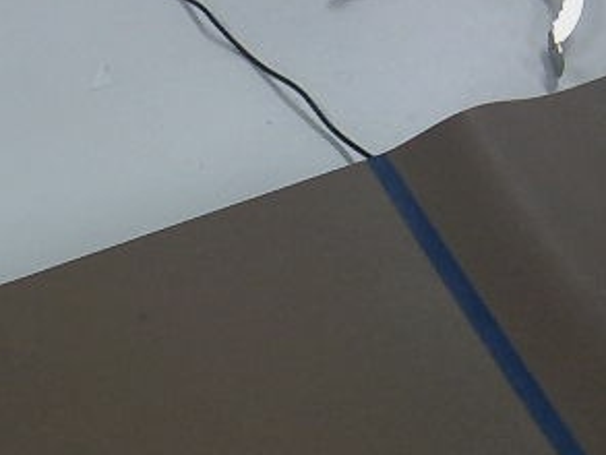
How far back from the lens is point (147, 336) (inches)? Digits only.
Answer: 15.9
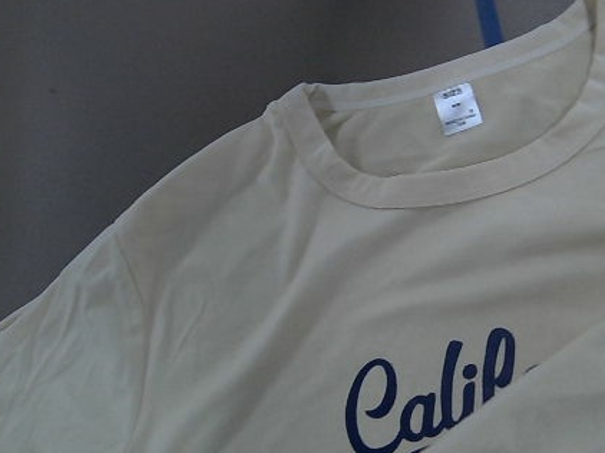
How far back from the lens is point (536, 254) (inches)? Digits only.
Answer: 12.8
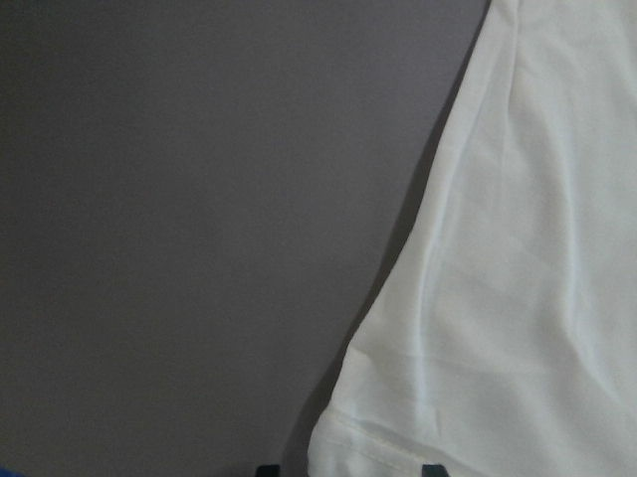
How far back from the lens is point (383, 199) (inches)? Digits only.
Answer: 6.7
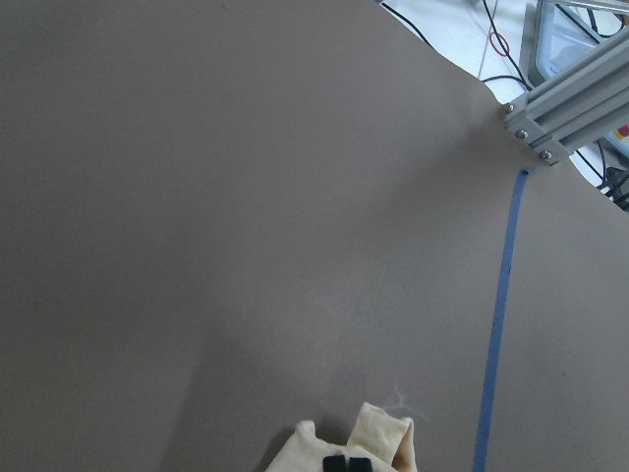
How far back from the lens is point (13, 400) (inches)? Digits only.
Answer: 7.2
